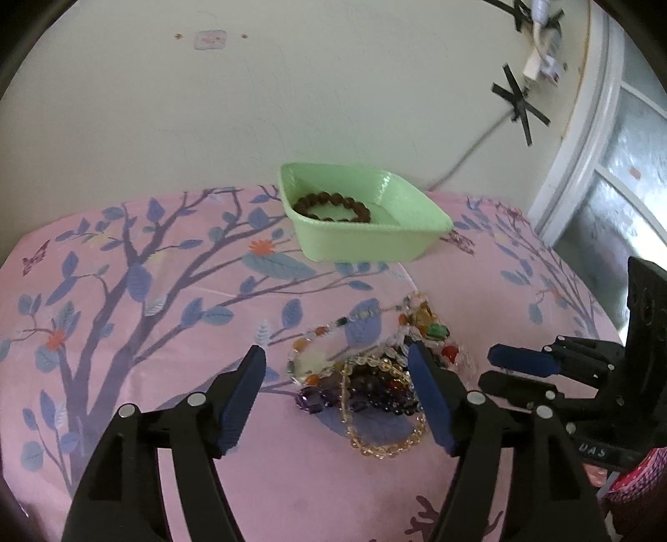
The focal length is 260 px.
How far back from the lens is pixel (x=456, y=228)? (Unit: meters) Pixel (x=456, y=228) is at a depth of 0.369 meters.
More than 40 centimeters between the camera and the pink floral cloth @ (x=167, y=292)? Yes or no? No.
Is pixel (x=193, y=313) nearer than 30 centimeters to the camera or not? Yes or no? Yes.
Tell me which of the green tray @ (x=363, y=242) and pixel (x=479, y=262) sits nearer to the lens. For the green tray @ (x=363, y=242) versus pixel (x=479, y=262), closer to the camera is the green tray @ (x=363, y=242).
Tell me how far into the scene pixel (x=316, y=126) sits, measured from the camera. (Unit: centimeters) Along the camera's viewing axis, pixel (x=316, y=126) is 28.7 centimeters out.
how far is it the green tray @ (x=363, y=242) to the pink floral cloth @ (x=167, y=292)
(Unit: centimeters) Measured in 3D, the distance from the green tray @ (x=363, y=242) to the pink floral cloth @ (x=167, y=292) is 18.0 centimeters.
